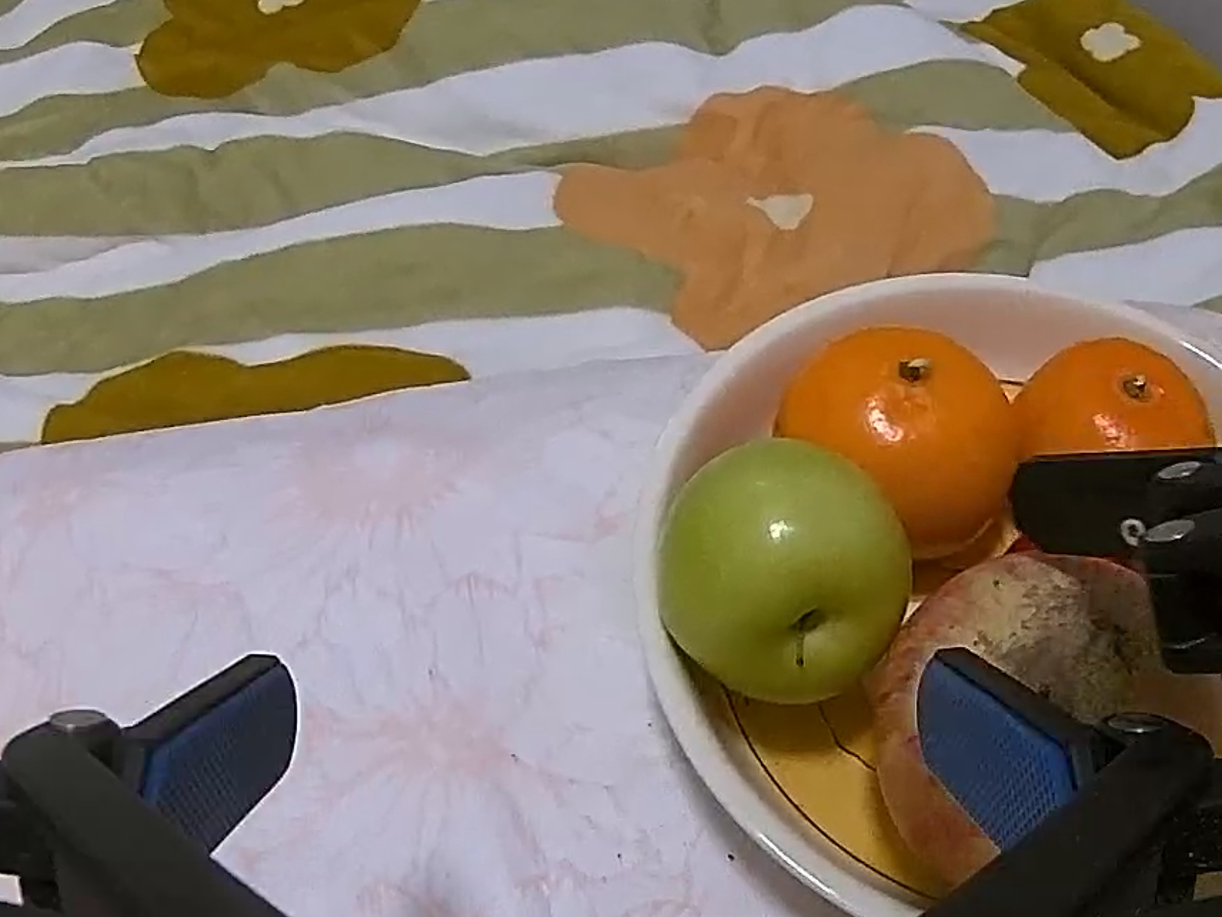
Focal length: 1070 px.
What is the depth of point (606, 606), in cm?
26.7
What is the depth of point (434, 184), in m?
0.677
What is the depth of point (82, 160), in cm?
71.1
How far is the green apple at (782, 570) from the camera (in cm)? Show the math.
Actual size ~ 5.1 cm
Opposite edges: (722, 682), (843, 458)
Apparent size = sqrt((843 - 722)**2 + (682 - 458)**2) = 255 px
Depth = focal length * actual size / apparent size = 1070 * 5.1 / 255 = 21.4 cm
